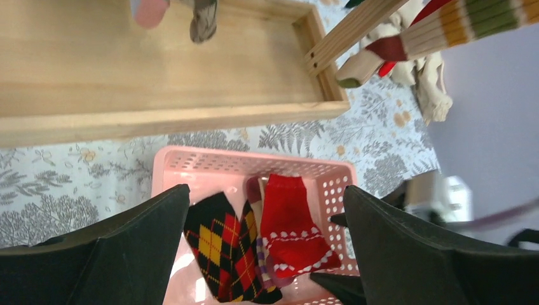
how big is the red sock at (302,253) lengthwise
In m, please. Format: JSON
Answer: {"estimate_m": 0.135}
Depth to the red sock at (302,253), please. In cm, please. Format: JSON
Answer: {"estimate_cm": 32.3}
